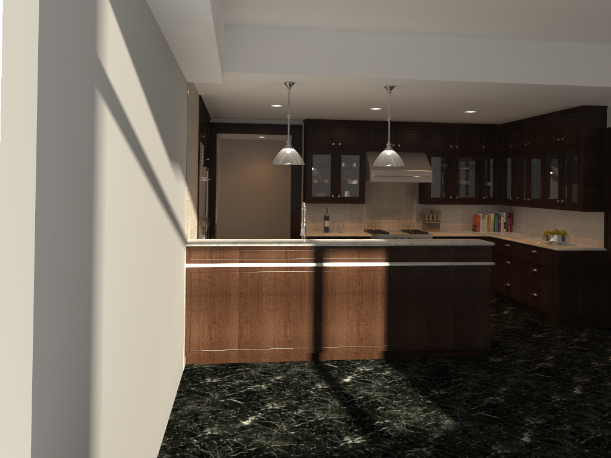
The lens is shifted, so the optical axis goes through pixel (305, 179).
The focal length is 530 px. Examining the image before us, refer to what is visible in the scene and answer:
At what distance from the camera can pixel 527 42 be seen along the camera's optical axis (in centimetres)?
495

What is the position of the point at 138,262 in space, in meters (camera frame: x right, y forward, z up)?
(-0.77, 2.44, -0.38)

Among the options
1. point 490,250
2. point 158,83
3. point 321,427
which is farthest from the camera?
point 490,250

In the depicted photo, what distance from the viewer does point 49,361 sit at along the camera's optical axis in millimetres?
1295

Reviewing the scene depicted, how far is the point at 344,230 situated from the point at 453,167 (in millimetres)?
1936

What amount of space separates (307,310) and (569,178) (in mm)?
3831

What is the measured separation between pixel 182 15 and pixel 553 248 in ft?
17.2

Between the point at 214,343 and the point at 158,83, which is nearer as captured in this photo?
the point at 158,83

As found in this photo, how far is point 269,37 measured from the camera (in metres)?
4.66

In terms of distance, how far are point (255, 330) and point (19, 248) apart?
4024mm

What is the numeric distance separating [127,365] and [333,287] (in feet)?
9.07

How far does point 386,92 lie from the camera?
5.52 meters

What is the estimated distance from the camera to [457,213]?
8.39 metres

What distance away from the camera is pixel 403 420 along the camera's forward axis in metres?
3.62

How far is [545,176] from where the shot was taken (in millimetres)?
6956

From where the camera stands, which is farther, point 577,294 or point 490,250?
point 577,294

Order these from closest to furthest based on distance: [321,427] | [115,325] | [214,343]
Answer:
1. [115,325]
2. [321,427]
3. [214,343]

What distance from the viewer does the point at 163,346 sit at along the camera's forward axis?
3.28m

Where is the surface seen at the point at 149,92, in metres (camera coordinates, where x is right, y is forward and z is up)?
(-0.79, 2.66, 0.44)

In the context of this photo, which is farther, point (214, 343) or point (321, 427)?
point (214, 343)

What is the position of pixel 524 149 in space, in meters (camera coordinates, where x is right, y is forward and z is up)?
(3.11, 7.48, 0.42)

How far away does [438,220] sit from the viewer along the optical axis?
27.0 feet

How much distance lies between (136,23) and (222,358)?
3.33 metres
